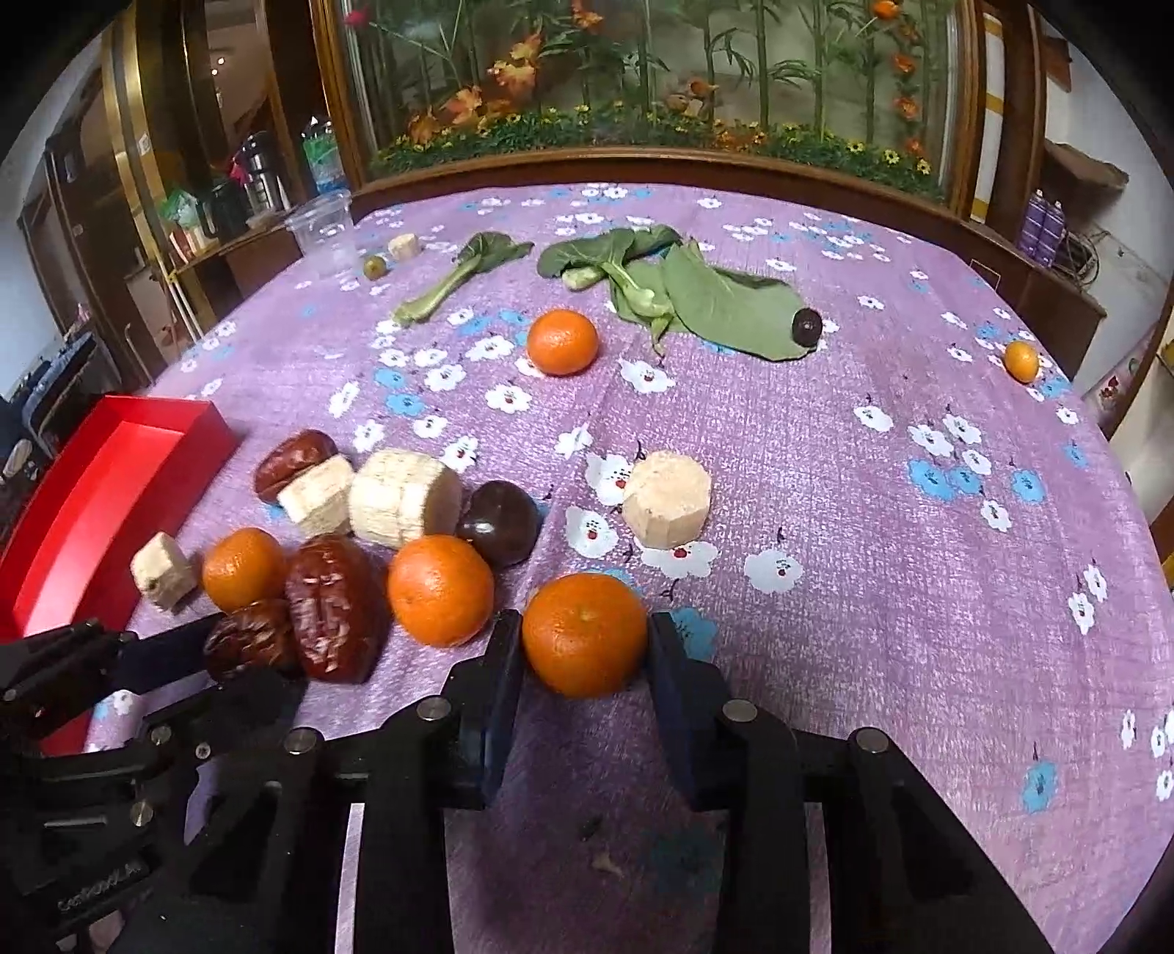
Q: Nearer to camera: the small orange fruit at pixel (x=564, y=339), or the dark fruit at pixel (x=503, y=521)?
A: the dark fruit
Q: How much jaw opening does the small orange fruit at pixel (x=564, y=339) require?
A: 0.034 meters
